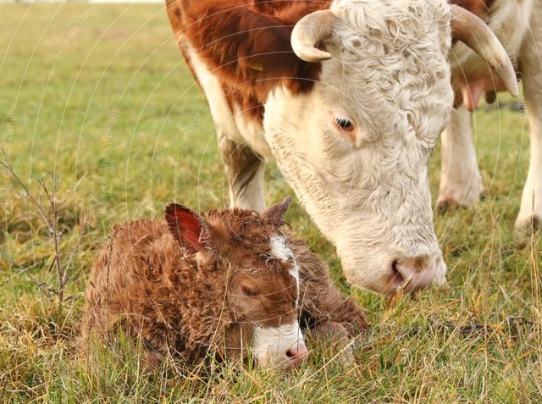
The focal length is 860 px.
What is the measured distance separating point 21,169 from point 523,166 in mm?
4512

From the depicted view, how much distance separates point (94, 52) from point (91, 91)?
376cm

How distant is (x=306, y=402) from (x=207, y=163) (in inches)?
179

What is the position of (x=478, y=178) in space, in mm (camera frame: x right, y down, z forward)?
(1715, -196, 7093)

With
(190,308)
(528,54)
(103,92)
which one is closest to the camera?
(190,308)

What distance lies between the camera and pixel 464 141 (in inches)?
283

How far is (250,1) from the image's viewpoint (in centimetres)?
462

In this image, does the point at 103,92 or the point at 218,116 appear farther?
the point at 103,92

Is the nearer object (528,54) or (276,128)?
(276,128)

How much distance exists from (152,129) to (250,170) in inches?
151

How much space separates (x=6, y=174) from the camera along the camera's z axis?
6.52 meters

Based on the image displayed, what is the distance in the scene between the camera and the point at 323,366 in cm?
348

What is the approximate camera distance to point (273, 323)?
133 inches

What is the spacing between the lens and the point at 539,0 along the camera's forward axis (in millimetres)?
6381

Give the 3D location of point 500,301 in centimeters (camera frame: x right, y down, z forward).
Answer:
(119, 51, 444)

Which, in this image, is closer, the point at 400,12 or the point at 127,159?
the point at 400,12

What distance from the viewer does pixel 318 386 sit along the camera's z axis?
134 inches

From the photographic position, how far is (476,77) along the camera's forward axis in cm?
560

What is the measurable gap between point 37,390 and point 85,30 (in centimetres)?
1395

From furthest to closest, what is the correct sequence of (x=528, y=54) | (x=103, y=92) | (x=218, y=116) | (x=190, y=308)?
(x=103, y=92) → (x=528, y=54) → (x=218, y=116) → (x=190, y=308)

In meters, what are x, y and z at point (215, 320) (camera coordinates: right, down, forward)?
(-0.22, 0.47, 3.43)

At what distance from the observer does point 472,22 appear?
4.52 meters

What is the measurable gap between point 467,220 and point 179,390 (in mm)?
3343
